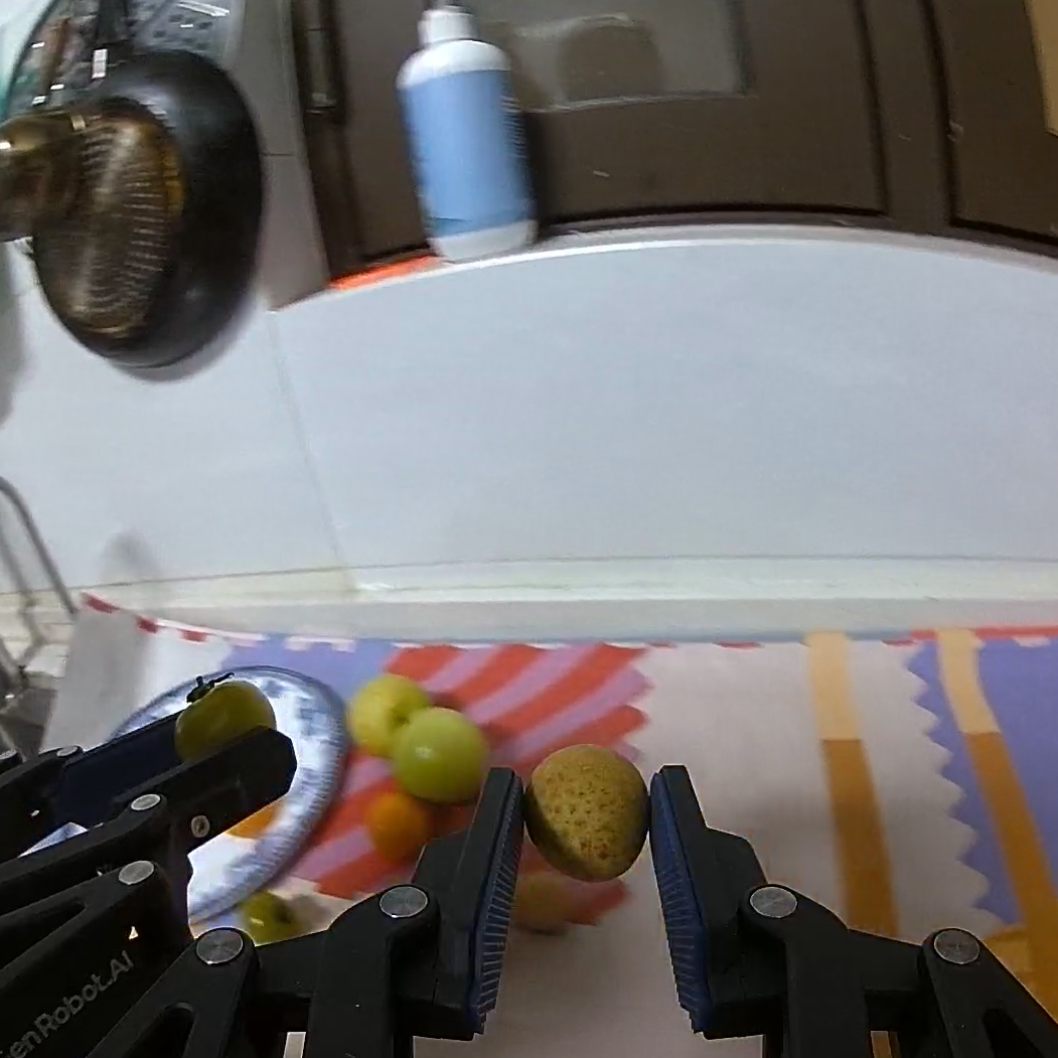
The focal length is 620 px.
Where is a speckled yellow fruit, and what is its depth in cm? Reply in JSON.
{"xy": [585, 795], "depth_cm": 11.5}
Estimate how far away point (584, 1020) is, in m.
0.212
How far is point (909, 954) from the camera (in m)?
0.066
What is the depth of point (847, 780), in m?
0.294
